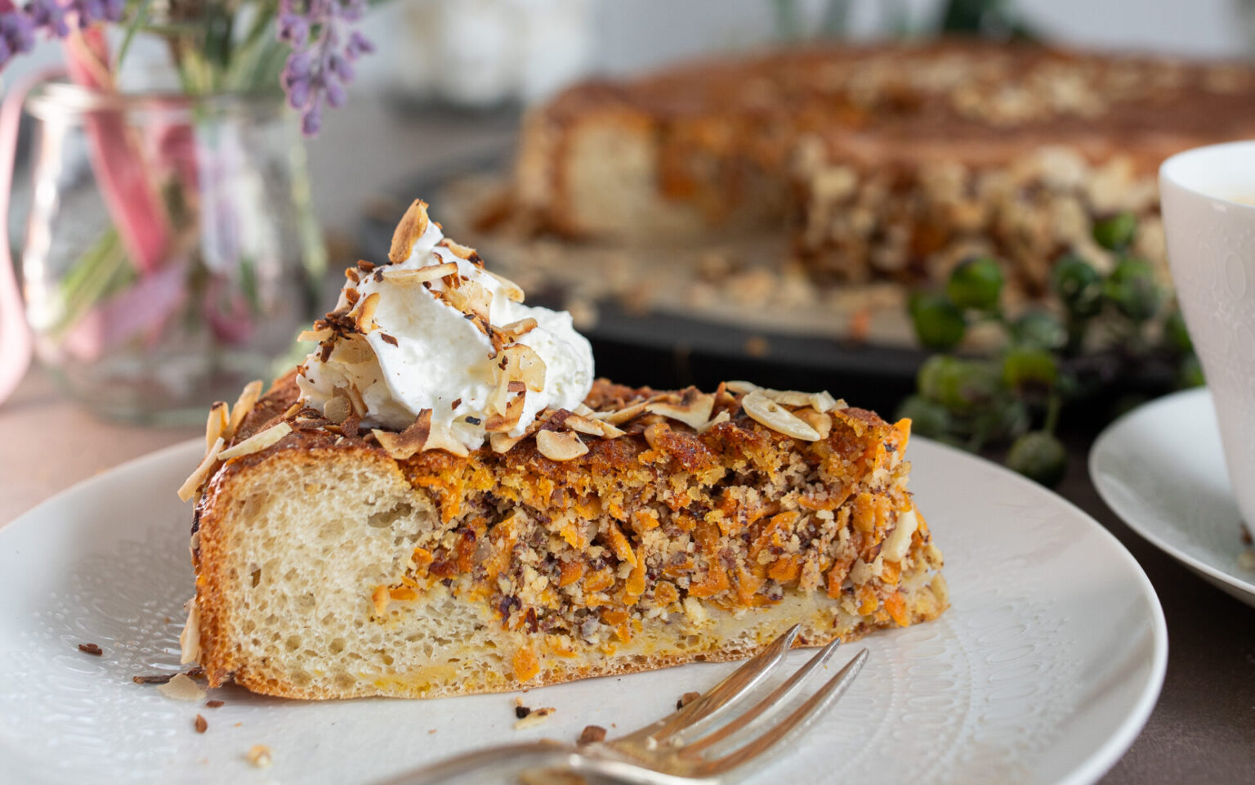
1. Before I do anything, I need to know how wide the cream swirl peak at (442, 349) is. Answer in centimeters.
4.6
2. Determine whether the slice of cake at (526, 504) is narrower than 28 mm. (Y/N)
N
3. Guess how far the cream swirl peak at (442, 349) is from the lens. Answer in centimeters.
29.2
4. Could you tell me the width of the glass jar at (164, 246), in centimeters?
6.9
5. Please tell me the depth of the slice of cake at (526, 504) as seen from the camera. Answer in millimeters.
293
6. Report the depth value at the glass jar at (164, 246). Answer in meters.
0.382
